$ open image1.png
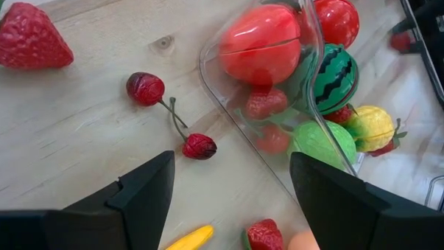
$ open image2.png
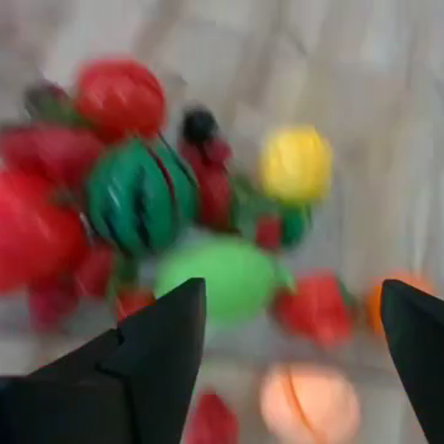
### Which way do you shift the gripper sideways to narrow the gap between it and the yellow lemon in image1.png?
right

